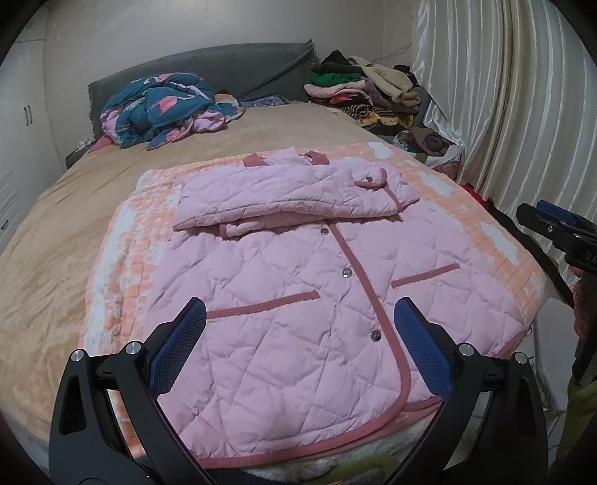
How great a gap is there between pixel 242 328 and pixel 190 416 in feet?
0.404

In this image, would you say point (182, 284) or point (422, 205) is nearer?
point (182, 284)

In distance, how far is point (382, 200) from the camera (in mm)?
417

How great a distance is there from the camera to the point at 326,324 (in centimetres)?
25.2

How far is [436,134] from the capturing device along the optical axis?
4.602 ft

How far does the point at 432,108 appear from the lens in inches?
59.92

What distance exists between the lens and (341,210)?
1.296 feet

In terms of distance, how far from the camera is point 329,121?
119.7cm

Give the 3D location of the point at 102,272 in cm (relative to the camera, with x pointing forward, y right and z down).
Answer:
(31.7, -37.6, 6.6)

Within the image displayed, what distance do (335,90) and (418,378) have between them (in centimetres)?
182.7

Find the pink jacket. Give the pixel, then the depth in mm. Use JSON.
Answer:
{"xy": [298, 283], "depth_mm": 298}

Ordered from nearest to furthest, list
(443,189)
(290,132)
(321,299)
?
(321,299) < (443,189) < (290,132)

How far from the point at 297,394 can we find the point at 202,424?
108 millimetres

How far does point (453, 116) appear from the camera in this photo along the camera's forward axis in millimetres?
1417

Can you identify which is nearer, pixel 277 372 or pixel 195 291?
pixel 277 372

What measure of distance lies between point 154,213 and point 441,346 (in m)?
0.576

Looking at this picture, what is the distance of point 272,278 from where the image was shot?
30.3 cm

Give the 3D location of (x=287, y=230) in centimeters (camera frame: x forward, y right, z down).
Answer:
(39.2, -1.8, -1.3)
